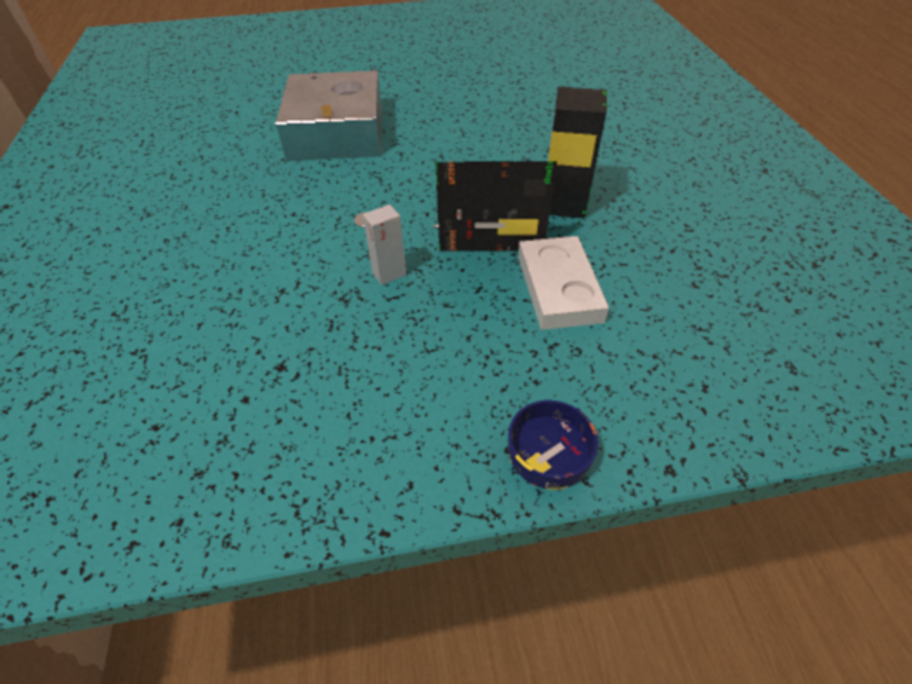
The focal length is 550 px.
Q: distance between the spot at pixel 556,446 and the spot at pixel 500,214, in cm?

21.7

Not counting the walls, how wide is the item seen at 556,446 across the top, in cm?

5.6

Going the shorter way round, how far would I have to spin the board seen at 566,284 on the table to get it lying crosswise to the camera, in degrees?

82

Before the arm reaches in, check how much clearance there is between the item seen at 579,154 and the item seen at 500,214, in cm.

3.5

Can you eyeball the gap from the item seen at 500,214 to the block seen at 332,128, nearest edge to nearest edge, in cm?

16.3

